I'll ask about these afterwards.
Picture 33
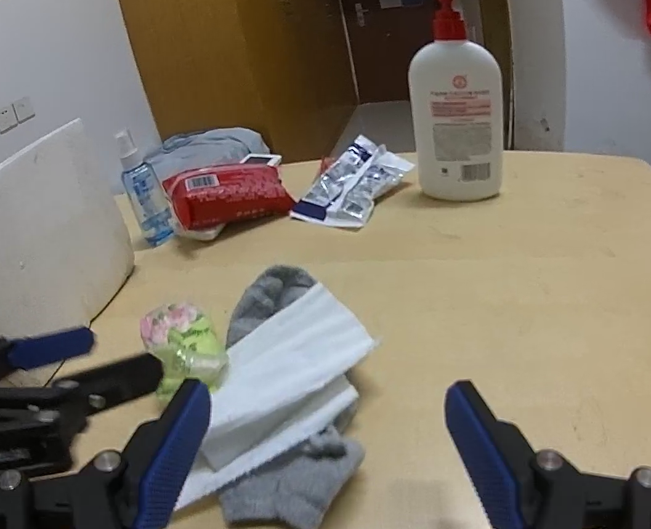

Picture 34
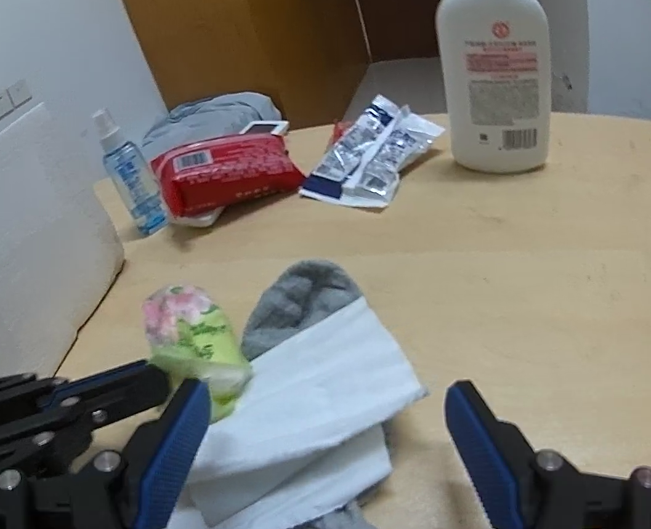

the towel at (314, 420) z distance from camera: 13 cm
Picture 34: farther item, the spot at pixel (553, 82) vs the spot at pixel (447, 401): the spot at pixel (553, 82)
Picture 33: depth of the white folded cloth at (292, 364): 18 cm
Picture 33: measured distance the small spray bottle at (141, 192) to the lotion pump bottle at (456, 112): 31 cm
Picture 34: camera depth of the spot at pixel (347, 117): 241 cm
